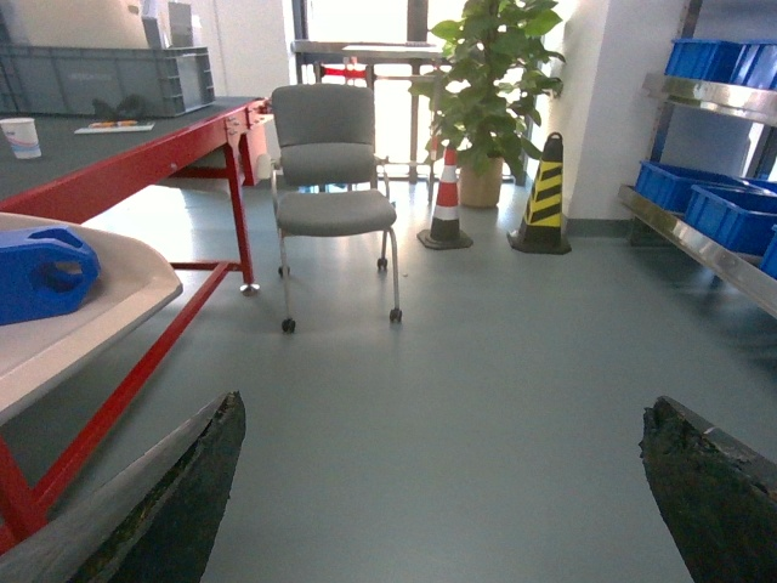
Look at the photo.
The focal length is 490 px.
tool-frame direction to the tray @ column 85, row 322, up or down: down
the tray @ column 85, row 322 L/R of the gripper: left
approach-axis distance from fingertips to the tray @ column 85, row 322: 0.169 metres
